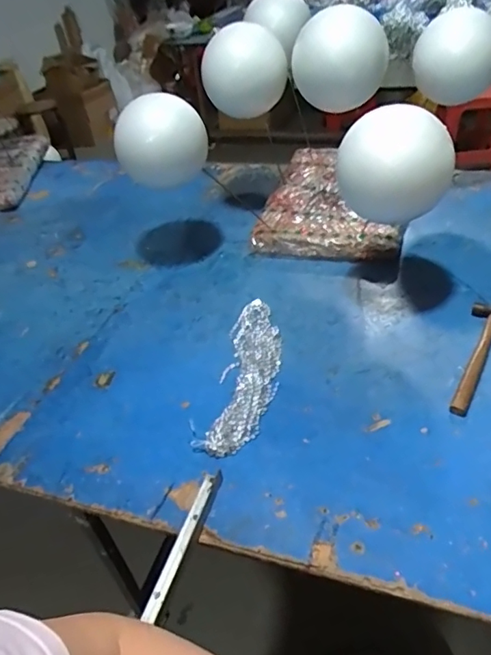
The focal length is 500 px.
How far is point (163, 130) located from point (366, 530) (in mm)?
875

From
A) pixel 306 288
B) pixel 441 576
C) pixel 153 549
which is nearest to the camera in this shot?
pixel 441 576

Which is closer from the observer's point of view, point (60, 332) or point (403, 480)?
point (403, 480)

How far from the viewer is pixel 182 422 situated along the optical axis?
879mm

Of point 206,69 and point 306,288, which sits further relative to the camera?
point 206,69

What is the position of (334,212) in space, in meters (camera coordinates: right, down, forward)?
(0.225, -0.291, 1.270)

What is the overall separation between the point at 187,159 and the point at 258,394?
0.65 meters

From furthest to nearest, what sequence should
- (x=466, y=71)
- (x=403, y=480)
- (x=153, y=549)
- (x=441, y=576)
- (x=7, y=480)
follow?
(x=466, y=71) > (x=153, y=549) > (x=7, y=480) > (x=403, y=480) > (x=441, y=576)

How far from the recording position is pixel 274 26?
155.5 cm

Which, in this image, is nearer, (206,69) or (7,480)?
(7,480)

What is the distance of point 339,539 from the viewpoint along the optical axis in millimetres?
672

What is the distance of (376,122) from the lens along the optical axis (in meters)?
0.85

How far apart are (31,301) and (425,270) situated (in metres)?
0.94

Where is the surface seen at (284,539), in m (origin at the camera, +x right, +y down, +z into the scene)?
(0.053, 0.284, 0.673)

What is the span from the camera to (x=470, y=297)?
1.05 metres

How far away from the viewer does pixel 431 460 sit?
752 millimetres

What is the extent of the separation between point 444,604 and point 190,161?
3.457 feet

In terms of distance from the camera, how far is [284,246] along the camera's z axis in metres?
1.24

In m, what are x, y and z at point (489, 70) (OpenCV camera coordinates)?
(0.619, -0.651, 1.277)

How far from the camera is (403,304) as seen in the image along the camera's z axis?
1.05m

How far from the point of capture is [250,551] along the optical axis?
2.212ft

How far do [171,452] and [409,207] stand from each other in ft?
1.97

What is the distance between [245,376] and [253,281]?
12.35 inches
